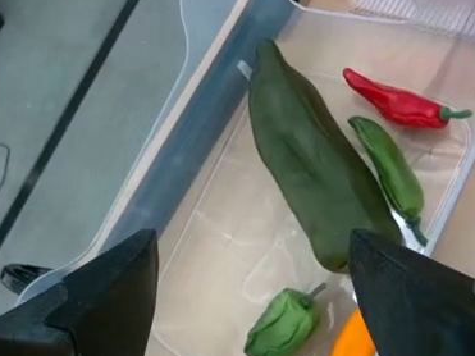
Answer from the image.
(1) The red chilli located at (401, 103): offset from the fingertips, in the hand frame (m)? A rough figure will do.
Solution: right: 0.08, then up: 0.02, then forward: 0.10
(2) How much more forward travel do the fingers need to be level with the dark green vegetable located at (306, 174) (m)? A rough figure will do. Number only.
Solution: 0.08
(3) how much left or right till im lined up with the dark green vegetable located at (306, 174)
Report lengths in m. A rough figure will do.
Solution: right: 0.03
